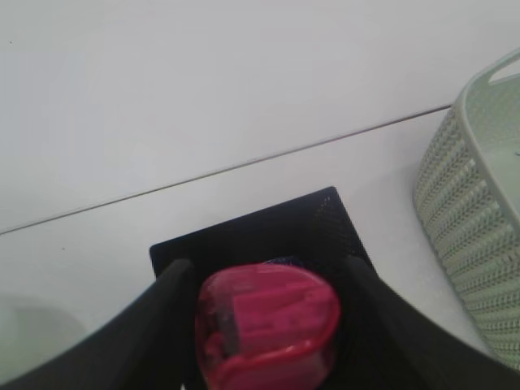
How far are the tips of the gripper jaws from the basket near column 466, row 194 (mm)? 127 millimetres.
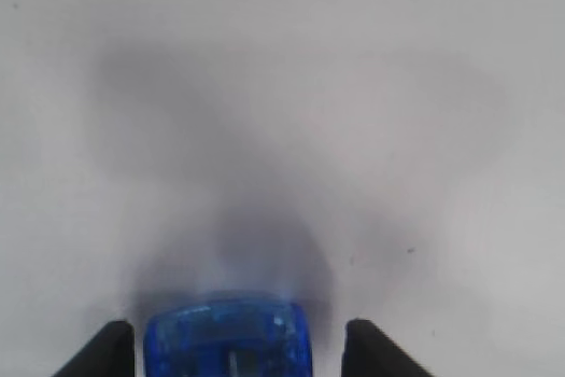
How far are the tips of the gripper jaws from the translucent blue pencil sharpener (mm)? 12 millimetres.
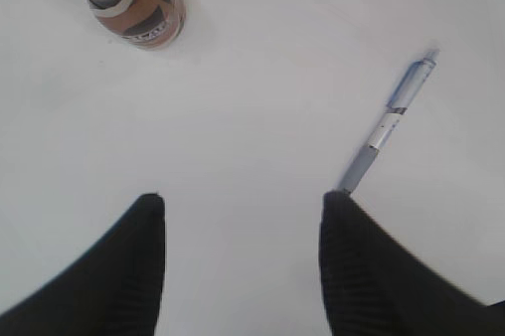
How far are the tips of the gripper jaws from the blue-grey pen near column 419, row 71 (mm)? 312 millimetres.
